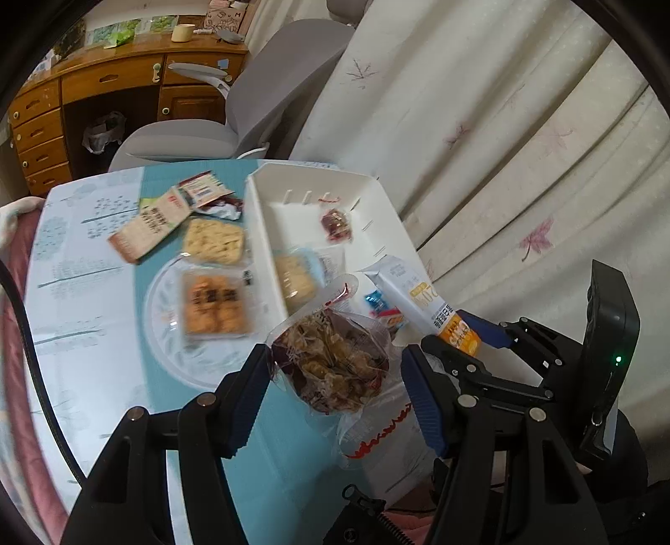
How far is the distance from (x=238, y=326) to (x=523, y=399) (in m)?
0.290

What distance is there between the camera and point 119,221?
29.7 centimetres

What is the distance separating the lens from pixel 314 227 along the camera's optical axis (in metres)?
0.464

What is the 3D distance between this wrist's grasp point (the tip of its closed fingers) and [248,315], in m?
0.201

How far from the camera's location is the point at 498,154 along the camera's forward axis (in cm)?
27.9

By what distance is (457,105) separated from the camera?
0.310 m

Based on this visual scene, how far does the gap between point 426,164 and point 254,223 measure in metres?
0.309

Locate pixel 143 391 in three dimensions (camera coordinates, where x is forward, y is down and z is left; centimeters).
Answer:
(22.8, 13.0, 22.8)

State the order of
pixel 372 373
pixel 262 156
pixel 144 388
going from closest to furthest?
pixel 372 373 < pixel 144 388 < pixel 262 156

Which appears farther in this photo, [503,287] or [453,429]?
[503,287]

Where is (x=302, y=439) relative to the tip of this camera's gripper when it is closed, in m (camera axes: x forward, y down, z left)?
(0.161, 0.168, 0.040)

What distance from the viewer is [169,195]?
320 millimetres

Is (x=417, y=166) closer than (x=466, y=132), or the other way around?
(x=466, y=132)

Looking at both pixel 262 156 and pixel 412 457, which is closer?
pixel 412 457

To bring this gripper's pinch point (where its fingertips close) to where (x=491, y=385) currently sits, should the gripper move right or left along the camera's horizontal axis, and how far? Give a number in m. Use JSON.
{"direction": "right", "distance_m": 0.090}

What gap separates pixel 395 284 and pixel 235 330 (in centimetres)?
19.7

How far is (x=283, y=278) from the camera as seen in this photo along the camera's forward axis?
13.23 inches

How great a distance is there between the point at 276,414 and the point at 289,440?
0.039 meters

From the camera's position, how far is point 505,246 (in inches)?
12.48

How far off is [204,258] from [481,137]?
442mm

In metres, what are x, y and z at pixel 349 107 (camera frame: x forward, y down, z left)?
(0.457, -0.378, -0.035)

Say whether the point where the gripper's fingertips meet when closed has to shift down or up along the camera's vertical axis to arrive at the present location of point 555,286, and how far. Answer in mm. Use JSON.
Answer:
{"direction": "up", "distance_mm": 31}

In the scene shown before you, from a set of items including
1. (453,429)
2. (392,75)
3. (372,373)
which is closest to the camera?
(453,429)

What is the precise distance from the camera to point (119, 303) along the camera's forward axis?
0.256 m

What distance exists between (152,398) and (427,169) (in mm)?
539

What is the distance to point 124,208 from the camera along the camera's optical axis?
0.309 meters

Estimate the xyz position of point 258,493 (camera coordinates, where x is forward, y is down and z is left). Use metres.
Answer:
(0.230, 0.258, 0.092)
